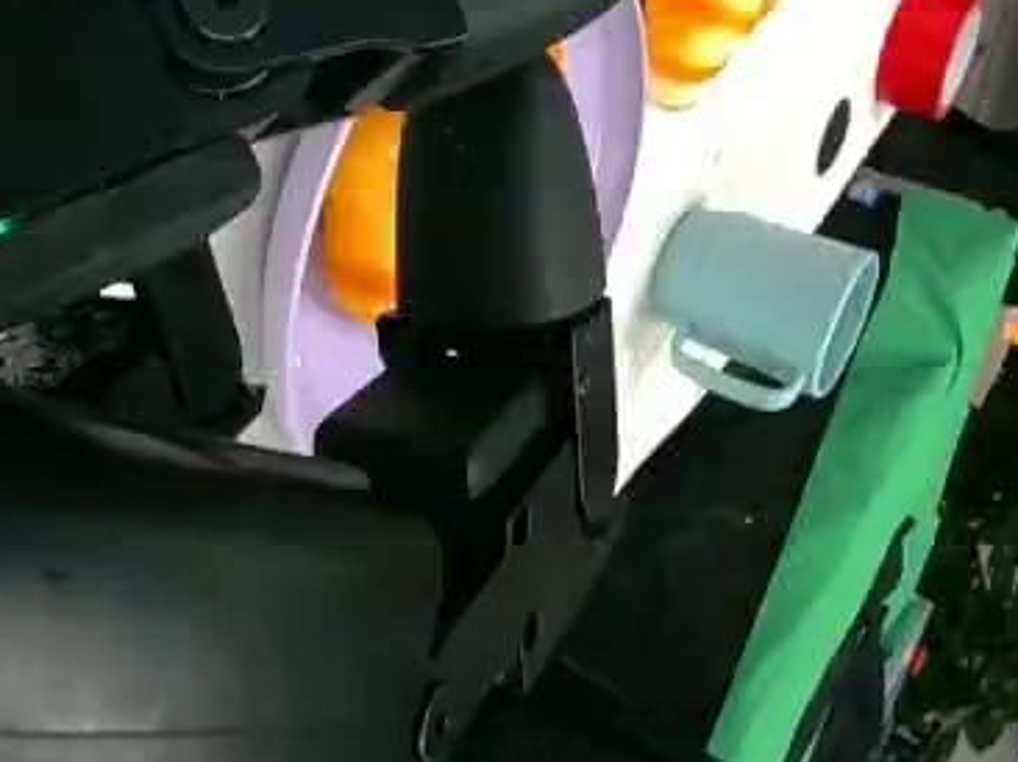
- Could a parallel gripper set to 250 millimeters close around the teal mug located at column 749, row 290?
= Yes
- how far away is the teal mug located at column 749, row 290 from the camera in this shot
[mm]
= 535
